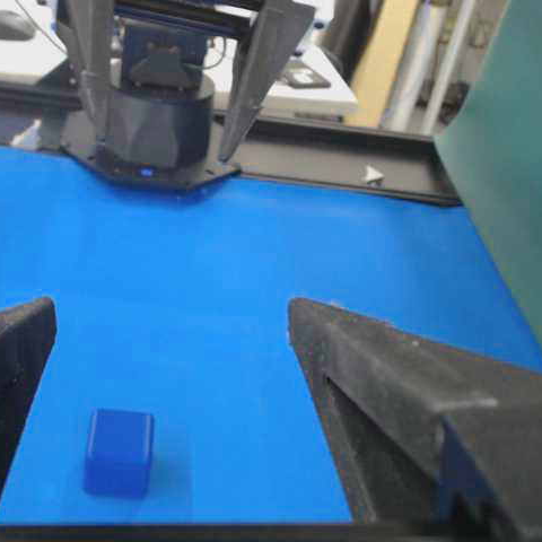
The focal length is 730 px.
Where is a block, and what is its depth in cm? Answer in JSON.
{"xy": [119, 452], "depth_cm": 44.0}
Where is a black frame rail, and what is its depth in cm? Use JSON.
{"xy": [356, 186], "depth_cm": 82.4}
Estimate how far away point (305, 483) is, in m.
0.489
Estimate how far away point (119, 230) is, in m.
0.696
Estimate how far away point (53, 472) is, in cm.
46.5
